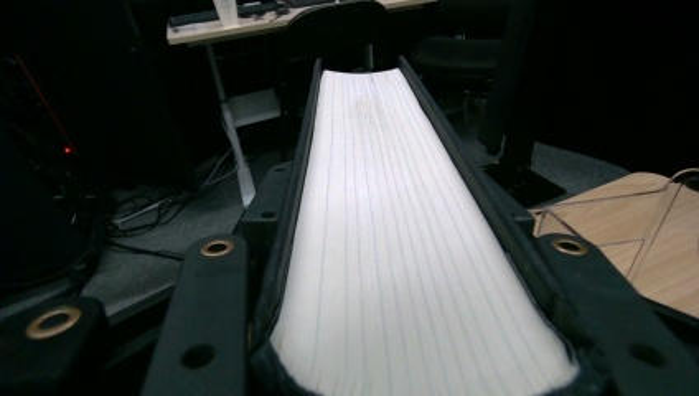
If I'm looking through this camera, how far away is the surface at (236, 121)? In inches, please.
67.8
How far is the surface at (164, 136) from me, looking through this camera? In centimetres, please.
139.1
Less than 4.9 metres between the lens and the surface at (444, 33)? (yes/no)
Yes
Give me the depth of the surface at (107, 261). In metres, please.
1.392
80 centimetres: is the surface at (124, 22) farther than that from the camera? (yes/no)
Yes
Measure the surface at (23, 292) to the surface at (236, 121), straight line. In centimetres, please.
103.6
